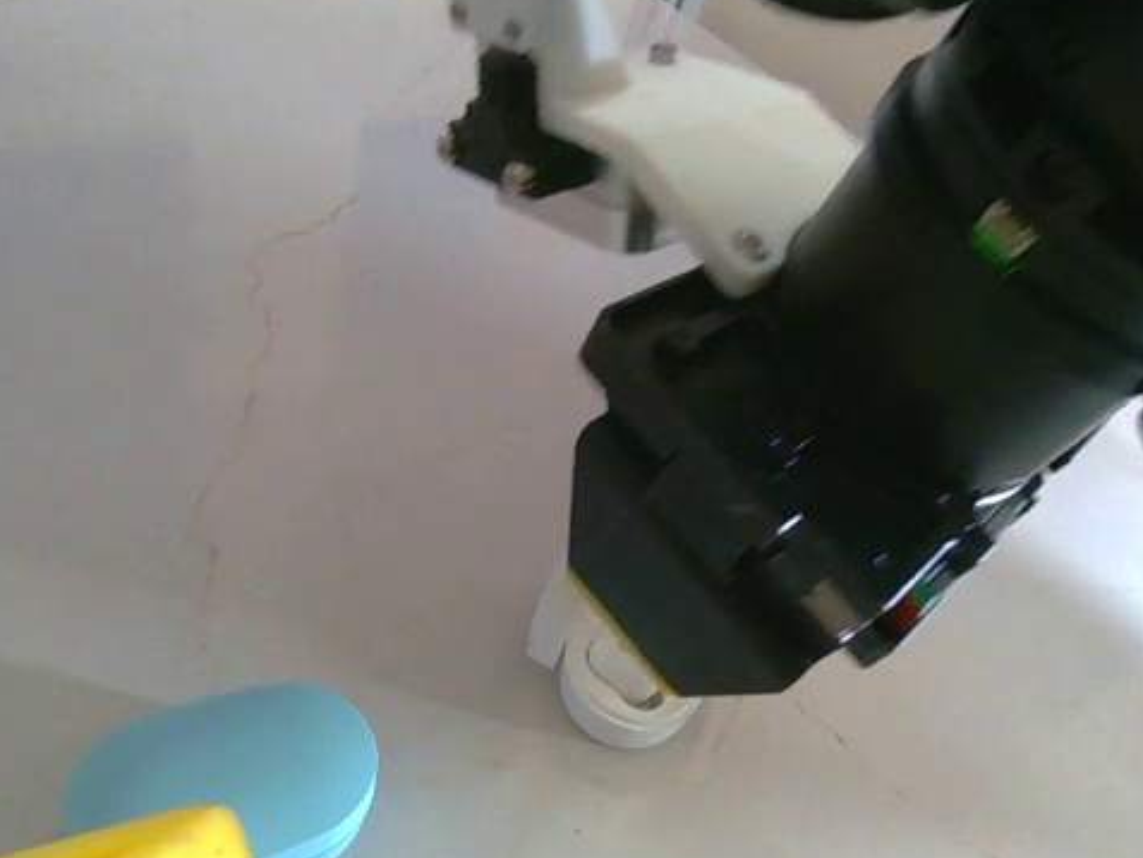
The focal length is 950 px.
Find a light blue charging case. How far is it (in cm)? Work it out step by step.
Position in the image: (281, 753)
Edges: (113, 735), (366, 812)
Apparent span = sqrt((366 - 113)^2 + (812 - 735)^2) = 264 px
Real span: about 5.2 cm
Depth = focal length * real span / apparent span = 950 * 5.2 / 264 = 18.7 cm
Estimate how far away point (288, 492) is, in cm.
27.8
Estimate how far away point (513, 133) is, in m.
0.17
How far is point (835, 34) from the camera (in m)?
0.74
